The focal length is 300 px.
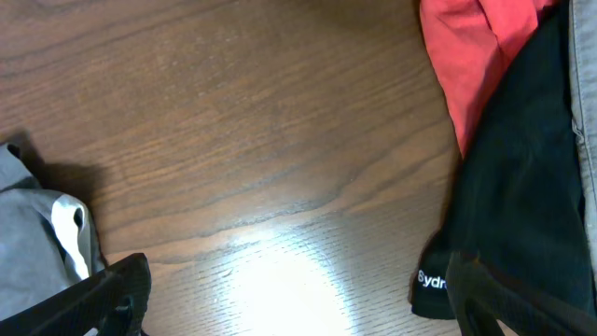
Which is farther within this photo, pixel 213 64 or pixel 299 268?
pixel 299 268

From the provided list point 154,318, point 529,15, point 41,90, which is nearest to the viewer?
point 529,15

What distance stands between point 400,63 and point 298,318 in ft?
0.767

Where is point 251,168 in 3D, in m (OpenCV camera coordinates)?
(-0.037, 0.001, 0.252)

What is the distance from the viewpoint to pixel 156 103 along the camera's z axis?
247 millimetres

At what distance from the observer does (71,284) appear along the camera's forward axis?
25.8 centimetres

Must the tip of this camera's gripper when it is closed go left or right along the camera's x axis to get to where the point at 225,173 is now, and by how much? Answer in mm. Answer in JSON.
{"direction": "left", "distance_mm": 59}

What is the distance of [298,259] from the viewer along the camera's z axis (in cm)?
26.2

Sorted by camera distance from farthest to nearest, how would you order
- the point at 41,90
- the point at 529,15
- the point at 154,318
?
the point at 154,318 > the point at 41,90 > the point at 529,15

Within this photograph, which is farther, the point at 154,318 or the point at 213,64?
the point at 154,318

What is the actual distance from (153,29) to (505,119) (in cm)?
28.0

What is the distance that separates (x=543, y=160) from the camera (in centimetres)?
23.1

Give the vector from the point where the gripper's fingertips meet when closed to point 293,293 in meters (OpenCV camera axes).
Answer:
(-0.002, 0.077, 0.172)

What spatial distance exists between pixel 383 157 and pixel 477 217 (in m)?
0.089

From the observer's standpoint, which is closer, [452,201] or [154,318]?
[452,201]

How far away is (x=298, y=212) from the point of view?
0.841ft

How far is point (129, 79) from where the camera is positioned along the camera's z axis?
24.4 centimetres

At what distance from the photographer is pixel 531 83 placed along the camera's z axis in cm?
21.9

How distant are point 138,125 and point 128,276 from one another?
0.641ft

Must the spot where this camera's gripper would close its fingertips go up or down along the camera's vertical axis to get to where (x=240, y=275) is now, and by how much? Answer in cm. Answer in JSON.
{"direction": "down", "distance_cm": 6.1}

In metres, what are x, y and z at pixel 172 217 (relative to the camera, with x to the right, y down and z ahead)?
(-0.107, 0.044, 0.260)

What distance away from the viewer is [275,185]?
0.254 m

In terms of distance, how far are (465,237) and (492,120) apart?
0.312ft

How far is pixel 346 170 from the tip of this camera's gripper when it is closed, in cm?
16.4

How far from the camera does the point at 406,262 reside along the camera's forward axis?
10.23 inches

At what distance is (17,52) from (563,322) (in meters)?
0.356

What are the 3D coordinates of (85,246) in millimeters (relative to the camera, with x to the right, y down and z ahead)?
(-181, 69, 258)
